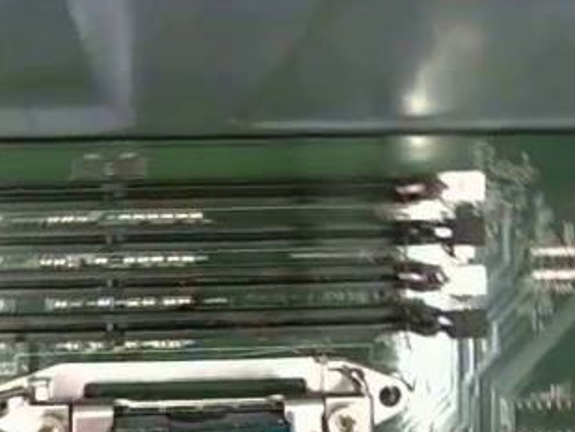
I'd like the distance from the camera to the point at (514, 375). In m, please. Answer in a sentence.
The distance from the camera to the point at (514, 375) is 0.191 m.
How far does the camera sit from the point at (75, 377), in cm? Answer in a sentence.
The distance between the lens and the point at (75, 377) is 16.9 cm.
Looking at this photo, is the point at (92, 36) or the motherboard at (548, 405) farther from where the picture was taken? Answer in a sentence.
Looking at the point at (92, 36) and the motherboard at (548, 405), the one further back is the motherboard at (548, 405).
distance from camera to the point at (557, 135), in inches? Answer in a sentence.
The distance from the camera to the point at (557, 135) is 7.6 in.
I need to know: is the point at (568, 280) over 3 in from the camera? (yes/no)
yes
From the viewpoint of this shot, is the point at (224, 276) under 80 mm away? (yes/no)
no
